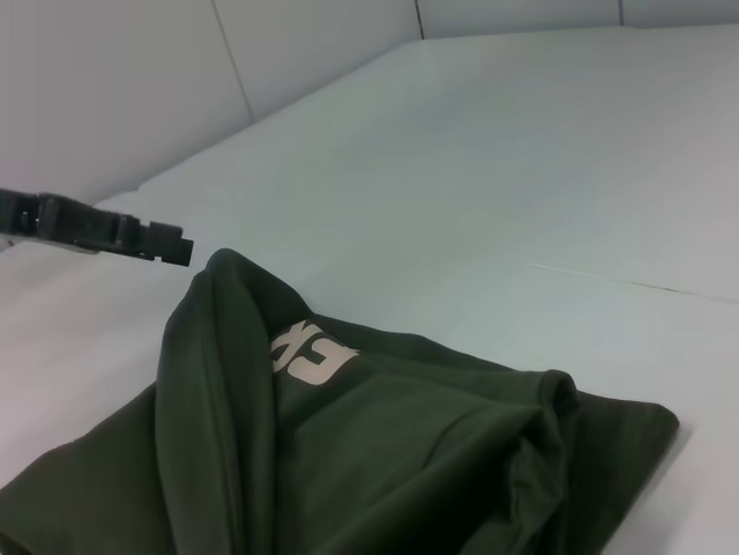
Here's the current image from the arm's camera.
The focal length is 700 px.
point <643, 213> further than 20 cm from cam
yes
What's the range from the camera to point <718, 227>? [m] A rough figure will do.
Point <718, 227> lies at roughly 0.49 m from the camera.
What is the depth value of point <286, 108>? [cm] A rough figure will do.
The depth of point <286, 108> is 107 cm.
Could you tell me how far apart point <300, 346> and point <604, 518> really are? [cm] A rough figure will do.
Point <300, 346> and point <604, 518> sit about 20 cm from each other.
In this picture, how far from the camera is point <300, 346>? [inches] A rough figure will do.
Looking through the camera, point <300, 346> is about 17 in away.
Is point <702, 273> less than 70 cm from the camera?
yes
